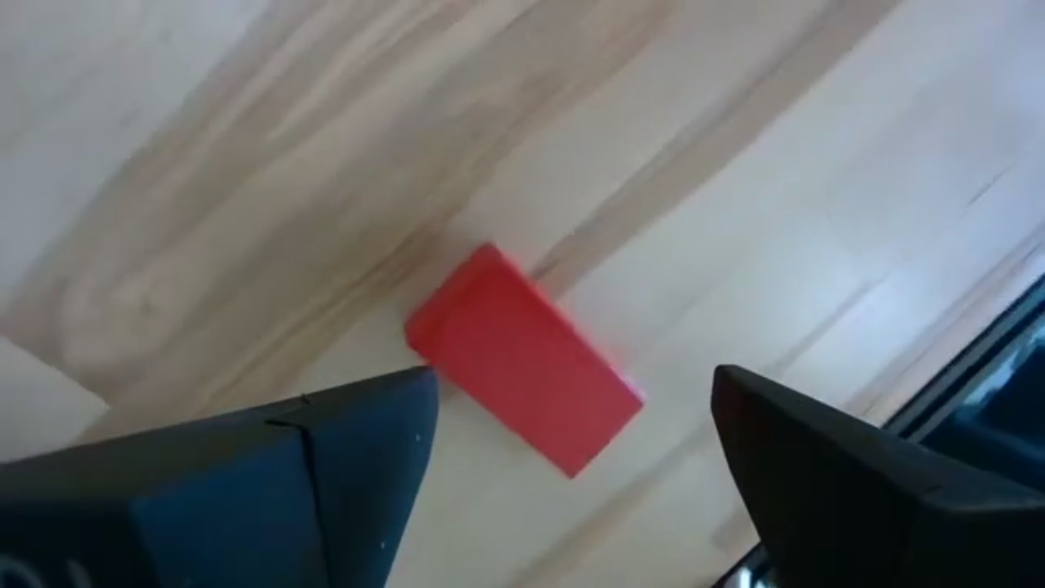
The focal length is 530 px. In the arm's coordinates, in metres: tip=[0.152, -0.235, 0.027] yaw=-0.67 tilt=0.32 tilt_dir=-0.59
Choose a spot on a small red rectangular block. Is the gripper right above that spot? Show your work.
Small red rectangular block: at (523, 363)
Spot straight below the gripper: (533, 342)
Gap right in the picture: about -0.003 m
Gap up in the picture: about -0.006 m
Picture right, in the arm's axes = (cos(yaw), sin(yaw)) = (cos(-0.67), sin(-0.67)) = (0.784, -0.621)
Picture up, in the arm's axes = (-sin(yaw), cos(yaw)) = (0.621, 0.784)
Move = gap right * picture right + gap up * picture up = -0.003 * (0.784, -0.621) + (-0.006) * (0.621, 0.784) = (-0.006, -0.003) m
New position = tip + move = (0.152, -0.235) + (-0.006, -0.003) = (0.146, -0.238) m
Length of the move = sqrt((-0.006)^2 + (-0.003)^2) = 0.007 m
Lined up (within 0.02 m)? 0.007 < 0.02, so yes
